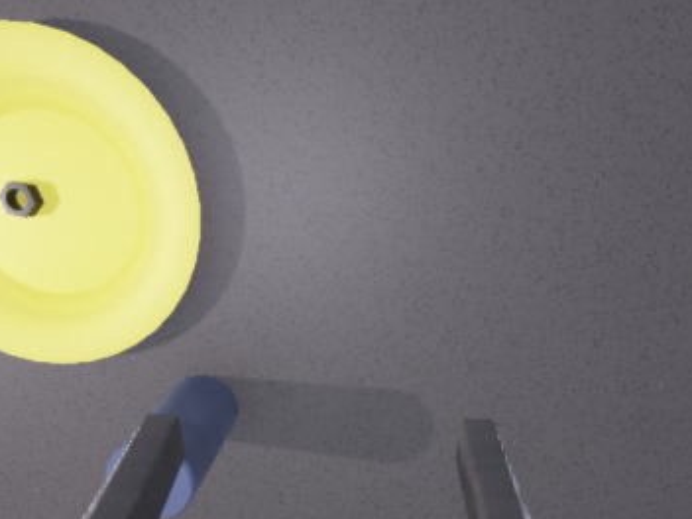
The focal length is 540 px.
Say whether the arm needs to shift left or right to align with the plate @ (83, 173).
left
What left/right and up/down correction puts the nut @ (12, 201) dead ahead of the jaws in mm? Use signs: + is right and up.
-166, 10
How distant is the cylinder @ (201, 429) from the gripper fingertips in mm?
139
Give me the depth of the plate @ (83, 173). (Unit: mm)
269
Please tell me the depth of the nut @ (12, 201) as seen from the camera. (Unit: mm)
270
